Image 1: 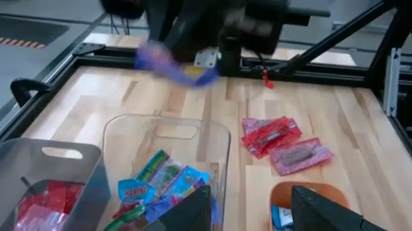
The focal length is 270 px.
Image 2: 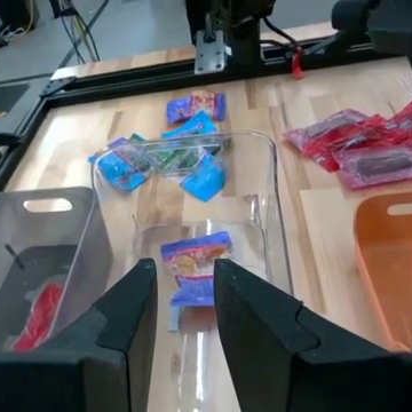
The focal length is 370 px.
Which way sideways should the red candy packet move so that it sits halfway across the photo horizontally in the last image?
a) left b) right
a) left
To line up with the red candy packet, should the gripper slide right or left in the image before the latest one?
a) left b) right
b) right
